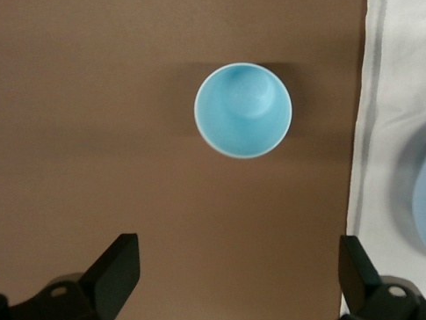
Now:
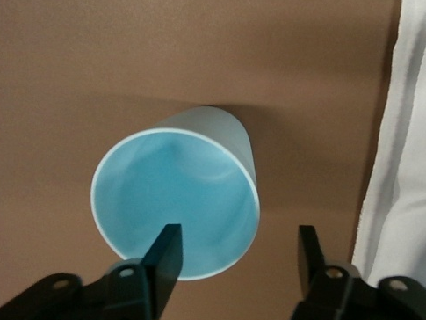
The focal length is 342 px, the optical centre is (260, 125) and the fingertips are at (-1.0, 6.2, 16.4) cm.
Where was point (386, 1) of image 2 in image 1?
out of view
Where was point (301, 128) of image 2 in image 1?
[311, 75]
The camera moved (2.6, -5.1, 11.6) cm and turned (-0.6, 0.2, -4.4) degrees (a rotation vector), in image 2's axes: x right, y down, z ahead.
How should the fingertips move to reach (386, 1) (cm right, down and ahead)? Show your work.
In image 1: out of view, so can't triangulate
Estimated depth: about 19.9 cm
Right of the camera = (x - centre x) * depth / focal length = (386 - 260) * 19.9 / 342 = 7.3 cm
Down from the camera = (y - centre y) * depth / focal length = (1 - 125) * 19.9 / 342 = -7.2 cm
Offset = (right, down, depth) - fingertips = (7.3, -7.2, 19.9) - (-1.0, 6.2, 16.4) = (8.3, -13.4, 3.5) cm
Between the fingers? no
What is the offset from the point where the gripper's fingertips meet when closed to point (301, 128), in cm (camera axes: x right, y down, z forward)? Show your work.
In image 1: (311, 75)
Lens distortion: small
With the camera's turn undone = (311, 75) rotated by (0.6, -0.2, 4.4) degrees = (314, 75)
Disparity in y = 75 - 128 = -53 px
Pixels from centre = 75 - 125 = -50 px
Depth = (focal length * move down - pixels from centre * move ahead) / disparity = (342 * (-5.1) - (-50) * 11.6) / (-53) = (-1744.2 - (-580)) / (-53) = -1164.2 / (-53) = 22.0 cm
Right of the camera = (x - centre x) * depth / focal length = (301 - 260) * 22.0 / 342 = 2.6 cm
Down from the camera = (y - centre y) * depth / focal length = (128 - 125) * 22.0 / 342 = 0.2 cm
Offset = (right, down, depth) - fingertips = (2.6, 0.2, 22.0) - (-1.0, 6.2, 16.4) = (3.6, -6.0, 5.6) cm
Between the fingers? no
